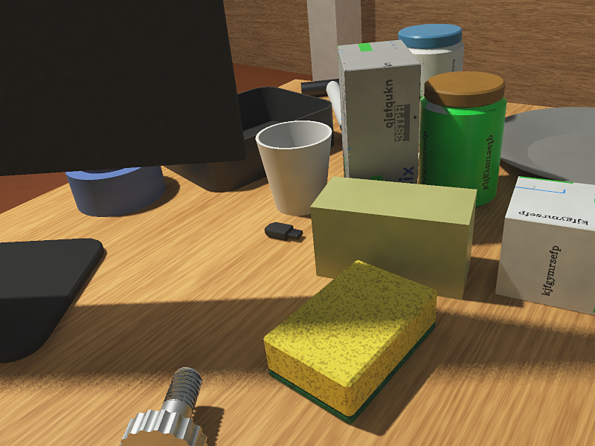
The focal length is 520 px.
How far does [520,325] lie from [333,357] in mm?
157

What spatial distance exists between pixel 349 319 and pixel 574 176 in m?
0.364

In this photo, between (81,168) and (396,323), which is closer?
(396,323)

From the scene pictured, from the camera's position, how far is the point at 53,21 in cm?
34.6

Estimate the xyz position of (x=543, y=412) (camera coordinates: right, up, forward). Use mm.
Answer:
(153, -118, 322)

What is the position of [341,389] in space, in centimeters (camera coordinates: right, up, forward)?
(2.7, -10.0, 31.3)

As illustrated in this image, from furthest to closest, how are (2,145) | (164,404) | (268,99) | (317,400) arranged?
(268,99) → (2,145) → (317,400) → (164,404)

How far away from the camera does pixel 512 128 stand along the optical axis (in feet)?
2.215

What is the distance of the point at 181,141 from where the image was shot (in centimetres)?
38.6

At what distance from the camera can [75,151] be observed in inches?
15.53

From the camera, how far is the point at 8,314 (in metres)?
0.441

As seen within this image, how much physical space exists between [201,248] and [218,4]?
255 millimetres

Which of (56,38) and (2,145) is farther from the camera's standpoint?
(2,145)

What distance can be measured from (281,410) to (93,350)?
0.166 m

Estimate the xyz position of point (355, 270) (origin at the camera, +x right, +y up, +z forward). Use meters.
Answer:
(0.046, -0.038, 0.405)

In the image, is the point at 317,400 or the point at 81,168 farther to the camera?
the point at 81,168

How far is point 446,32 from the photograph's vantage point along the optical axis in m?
0.630

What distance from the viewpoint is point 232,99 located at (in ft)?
1.205

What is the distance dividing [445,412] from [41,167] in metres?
0.344

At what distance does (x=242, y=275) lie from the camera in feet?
1.560

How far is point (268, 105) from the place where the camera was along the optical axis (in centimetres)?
81.1

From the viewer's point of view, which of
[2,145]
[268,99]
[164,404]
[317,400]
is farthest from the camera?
[268,99]

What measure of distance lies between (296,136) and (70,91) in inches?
10.42
